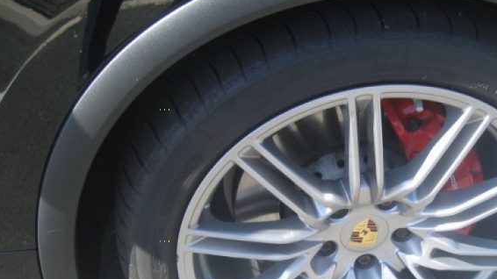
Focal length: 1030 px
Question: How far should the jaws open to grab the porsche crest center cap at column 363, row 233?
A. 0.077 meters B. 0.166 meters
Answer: A.

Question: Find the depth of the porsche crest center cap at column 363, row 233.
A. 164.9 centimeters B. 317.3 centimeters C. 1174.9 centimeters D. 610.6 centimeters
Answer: A.

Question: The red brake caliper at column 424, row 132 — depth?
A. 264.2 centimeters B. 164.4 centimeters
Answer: B.

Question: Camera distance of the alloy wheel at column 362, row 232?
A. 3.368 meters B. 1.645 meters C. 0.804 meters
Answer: B.

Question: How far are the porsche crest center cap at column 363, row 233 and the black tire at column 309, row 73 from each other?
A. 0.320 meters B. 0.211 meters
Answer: A.

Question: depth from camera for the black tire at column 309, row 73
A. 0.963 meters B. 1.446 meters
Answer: B.

